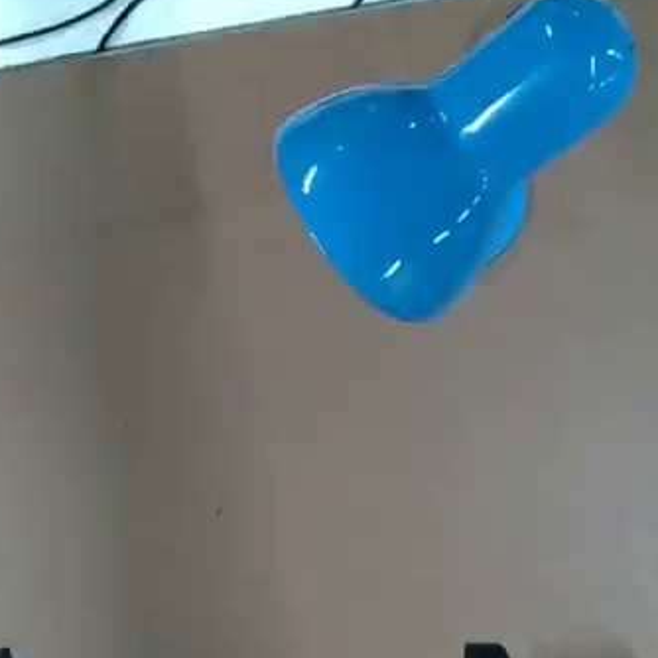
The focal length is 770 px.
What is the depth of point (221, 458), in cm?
61.0
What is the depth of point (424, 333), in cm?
61.0
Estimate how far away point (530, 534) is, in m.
0.602
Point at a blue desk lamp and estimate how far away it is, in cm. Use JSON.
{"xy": [454, 144], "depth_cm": 29.2}
